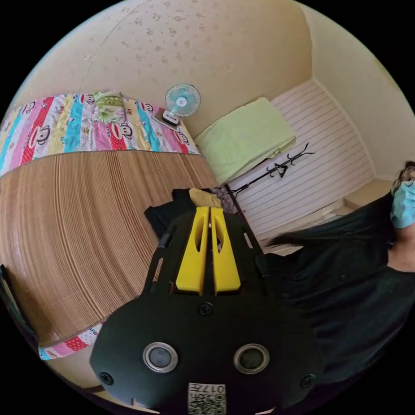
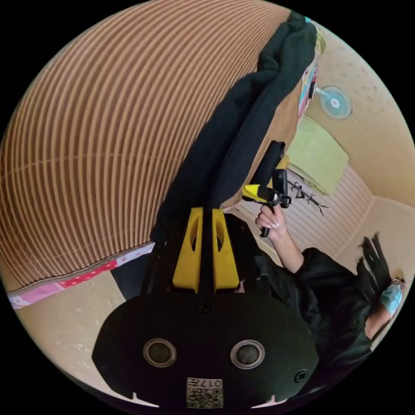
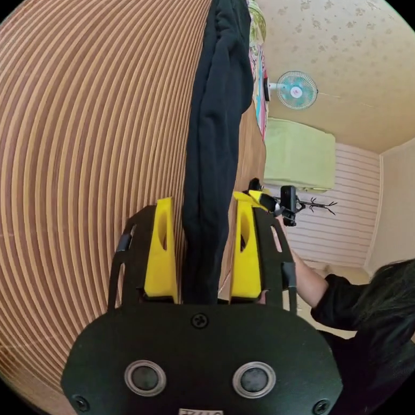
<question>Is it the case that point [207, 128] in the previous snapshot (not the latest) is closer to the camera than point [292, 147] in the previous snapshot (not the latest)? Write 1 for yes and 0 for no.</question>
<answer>1</answer>
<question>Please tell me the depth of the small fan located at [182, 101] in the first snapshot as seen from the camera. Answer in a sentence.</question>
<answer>The photo places the small fan located at [182, 101] in the first snapshot at a depth of 3.4 feet.</answer>
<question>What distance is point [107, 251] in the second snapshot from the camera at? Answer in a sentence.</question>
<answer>The z-distance from the camera to point [107, 251] in the second snapshot is 0.5 feet.</answer>
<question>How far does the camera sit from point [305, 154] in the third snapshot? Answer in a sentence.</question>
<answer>The camera sees point [305, 154] in the third snapshot at a depth of 7.0 feet.</answer>
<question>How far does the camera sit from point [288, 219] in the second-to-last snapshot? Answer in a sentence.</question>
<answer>The photo places point [288, 219] in the second-to-last snapshot at a depth of 8.2 feet.</answer>
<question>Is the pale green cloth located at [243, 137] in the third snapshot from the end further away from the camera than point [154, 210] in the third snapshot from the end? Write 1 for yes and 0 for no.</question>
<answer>1</answer>
